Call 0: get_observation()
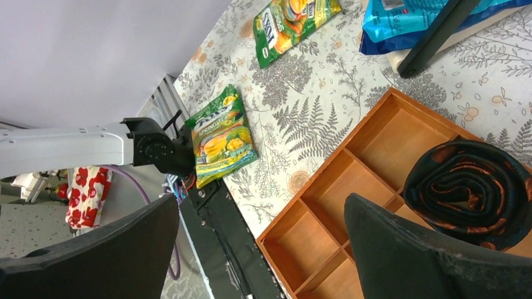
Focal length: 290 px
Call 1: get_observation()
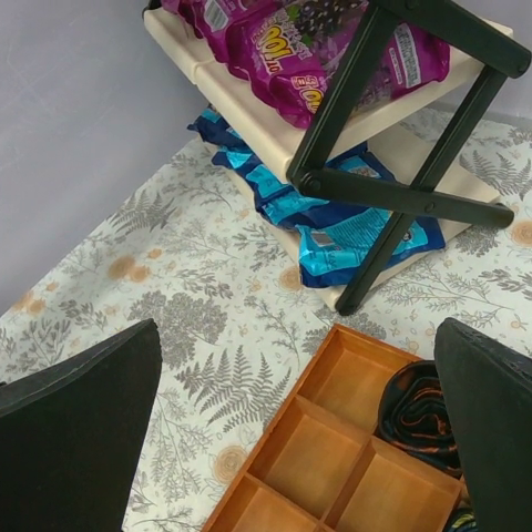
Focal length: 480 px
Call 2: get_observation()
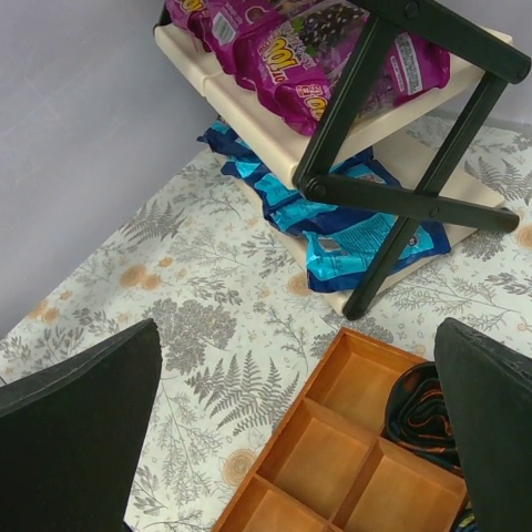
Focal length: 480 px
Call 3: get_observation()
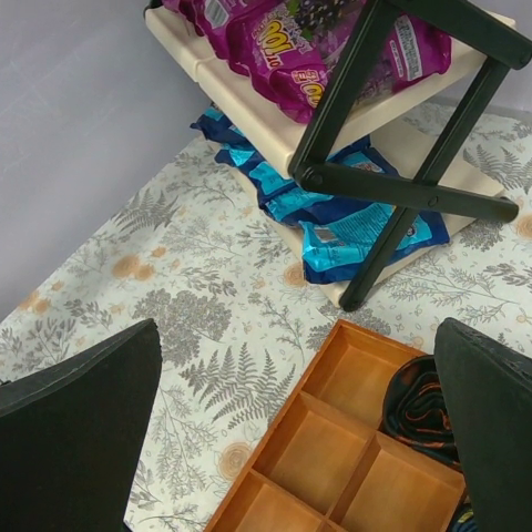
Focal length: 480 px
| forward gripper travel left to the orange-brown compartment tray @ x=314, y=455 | 0.08 metres |
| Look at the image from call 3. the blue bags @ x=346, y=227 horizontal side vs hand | right |
